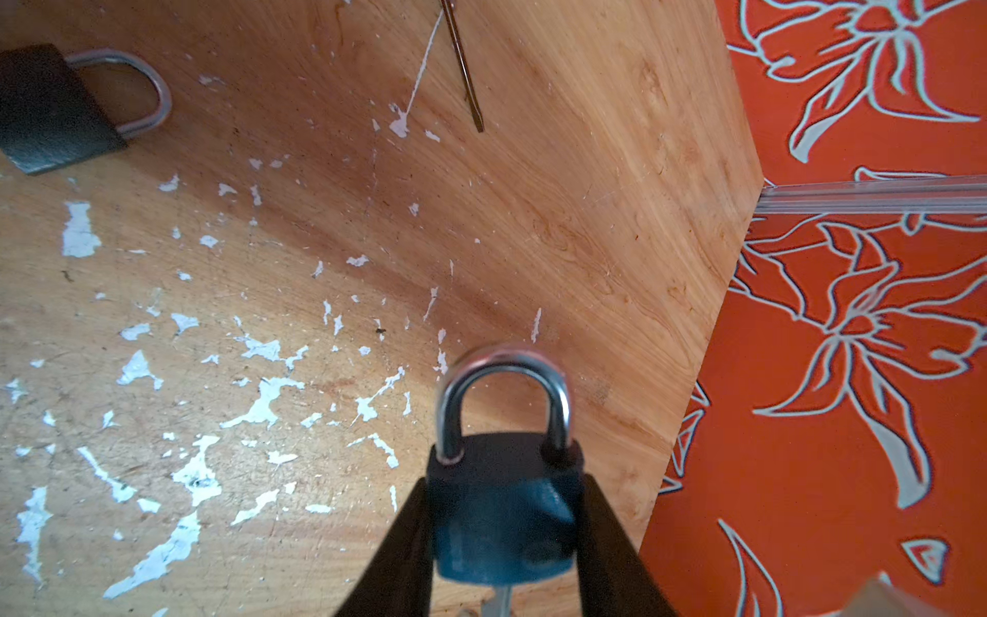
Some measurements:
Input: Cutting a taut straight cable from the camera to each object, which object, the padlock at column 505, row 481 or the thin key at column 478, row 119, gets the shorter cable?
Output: the padlock
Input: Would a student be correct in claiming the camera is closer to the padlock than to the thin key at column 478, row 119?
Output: yes
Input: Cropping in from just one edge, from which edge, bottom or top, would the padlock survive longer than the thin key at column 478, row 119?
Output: top
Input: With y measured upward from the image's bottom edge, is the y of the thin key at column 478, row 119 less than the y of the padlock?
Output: no
